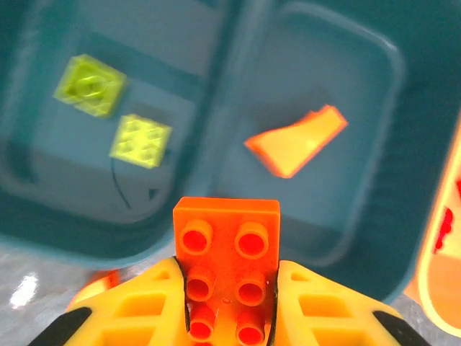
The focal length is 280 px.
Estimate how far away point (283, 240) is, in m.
0.25
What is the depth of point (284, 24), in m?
0.24
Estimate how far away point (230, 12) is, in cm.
22.7
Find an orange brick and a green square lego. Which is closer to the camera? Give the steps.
Orange brick: at (226, 238), depth ≈ 8.2 cm
Green square lego: at (90, 86), depth ≈ 19.8 cm
Comparison: 8.2 < 19.8
Closer to the camera: orange brick
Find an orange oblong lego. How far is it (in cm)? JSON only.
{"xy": [287, 148], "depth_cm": 21.2}
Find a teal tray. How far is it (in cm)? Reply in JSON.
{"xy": [225, 71], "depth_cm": 17.4}
